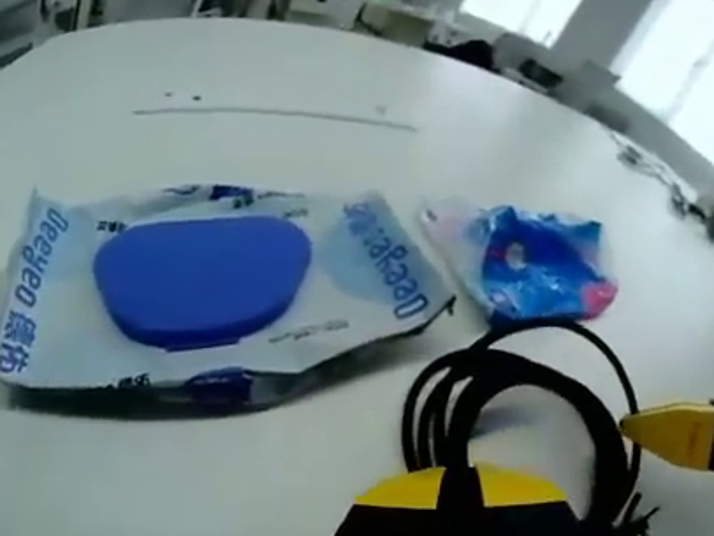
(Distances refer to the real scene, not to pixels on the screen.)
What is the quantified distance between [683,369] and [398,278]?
25.7 centimetres

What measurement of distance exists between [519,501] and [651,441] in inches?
3.50

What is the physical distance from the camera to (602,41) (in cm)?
190.2

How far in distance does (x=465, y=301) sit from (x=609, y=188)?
0.45 metres

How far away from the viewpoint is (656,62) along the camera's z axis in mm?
1544

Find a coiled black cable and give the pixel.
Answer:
(524, 405)

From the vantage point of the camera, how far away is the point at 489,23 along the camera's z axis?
9.812 ft

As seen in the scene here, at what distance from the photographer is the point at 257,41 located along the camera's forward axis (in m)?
0.53

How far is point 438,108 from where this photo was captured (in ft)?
1.53

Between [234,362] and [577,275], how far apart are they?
0.763ft

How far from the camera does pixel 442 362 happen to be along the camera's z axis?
6.10 inches

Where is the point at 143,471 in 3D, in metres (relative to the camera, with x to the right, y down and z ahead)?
(-0.081, 0.066, 0.102)

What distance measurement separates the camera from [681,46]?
1.34 metres

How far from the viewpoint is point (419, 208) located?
261mm

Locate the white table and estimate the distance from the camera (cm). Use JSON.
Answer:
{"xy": [199, 69], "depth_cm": 38.2}

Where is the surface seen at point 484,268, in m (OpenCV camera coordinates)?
(0.071, -0.001, 0.202)

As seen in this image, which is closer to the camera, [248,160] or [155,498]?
[155,498]

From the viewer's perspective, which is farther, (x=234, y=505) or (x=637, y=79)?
(x=637, y=79)

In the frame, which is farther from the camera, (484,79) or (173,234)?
(484,79)

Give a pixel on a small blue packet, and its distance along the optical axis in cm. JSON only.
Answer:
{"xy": [539, 260], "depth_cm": 23.2}
